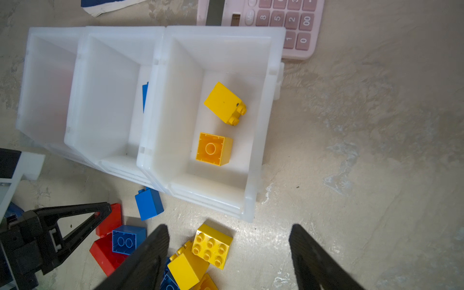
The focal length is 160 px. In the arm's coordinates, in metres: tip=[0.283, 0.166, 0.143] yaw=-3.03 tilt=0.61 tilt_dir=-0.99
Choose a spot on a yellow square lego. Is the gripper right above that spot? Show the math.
Yellow square lego: at (226, 105)
Spot straight below the gripper: (246, 206)
Offset right in the image ≈ -0.030 m
Offset up in the image ≈ 0.099 m
Image right, in the arm's axes = (cos(yaw), sin(yaw)) = (cos(-3.03), sin(-3.03)) = (-0.994, -0.111)
Image up, in the arm's axes = (-sin(yaw), cos(yaw)) = (0.111, -0.994)
Move = offset right × image right + offset up × image up = -0.030 × (-0.994, -0.111) + 0.099 × (0.111, -0.994) = (0.041, -0.095) m
New position = tip + move = (0.283, 0.166) + (0.041, -0.095) = (0.324, 0.071) m
Length of the move = √(0.041² + (-0.095)²) = 0.103 m
Lined up (within 0.02 m)? 0.103 ≥ 0.02, so no
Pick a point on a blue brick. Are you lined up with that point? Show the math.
Blue brick: at (150, 208)
Spot straight below the gripper: (246, 206)
Offset right in the image ≈ -0.161 m
Offset up in the image ≈ -0.032 m
Image right, in the arm's axes = (cos(yaw), sin(yaw)) = (cos(-3.03), sin(-3.03)) = (-0.994, -0.111)
Image up, in the arm's axes = (-sin(yaw), cos(yaw)) = (0.111, -0.994)
Move = offset right × image right + offset up × image up = -0.161 × (-0.994, -0.111) + (-0.032) × (0.111, -0.994) = (0.156, 0.050) m
New position = tip + move = (0.283, 0.166) + (0.156, 0.050) = (0.439, 0.216) m
Length of the move = √(0.156² + 0.050²) = 0.164 m
Lined up (within 0.02 m)? 0.164 ≥ 0.02, so no
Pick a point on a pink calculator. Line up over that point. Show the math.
Pink calculator: at (293, 14)
Spot straight below the gripper: (246, 206)
Offset right in the image ≈ 0.049 m
Offset up in the image ≈ 0.198 m
Image right, in the arm's axes = (cos(yaw), sin(yaw)) = (cos(-3.03), sin(-3.03)) = (-0.994, -0.111)
Image up, in the arm's axes = (-sin(yaw), cos(yaw)) = (0.111, -0.994)
Move = offset right × image right + offset up × image up = 0.049 × (-0.994, -0.111) + 0.198 × (0.111, -0.994) = (-0.027, -0.202) m
New position = tip + move = (0.283, 0.166) + (-0.027, -0.202) = (0.256, -0.036) m
Length of the move = √((-0.027)² + (-0.202)²) = 0.204 m
Lined up already (within 0.02 m)? 0.204 ≥ 0.02, so no
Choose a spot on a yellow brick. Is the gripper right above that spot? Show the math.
Yellow brick: at (187, 267)
Spot straight below the gripper: (246, 206)
Offset right in the image ≈ -0.088 m
Offset up in the image ≈ -0.092 m
Image right, in the arm's axes = (cos(yaw), sin(yaw)) = (cos(-3.03), sin(-3.03)) = (-0.994, -0.111)
Image up, in the arm's axes = (-sin(yaw), cos(yaw)) = (0.111, -0.994)
Move = offset right × image right + offset up × image up = -0.088 × (-0.994, -0.111) + (-0.092) × (0.111, -0.994) = (0.077, 0.101) m
New position = tip + move = (0.283, 0.166) + (0.077, 0.101) = (0.360, 0.267) m
Length of the move = √(0.077² + 0.101²) = 0.127 m
Lined up (within 0.02 m)? 0.127 ≥ 0.02, so no
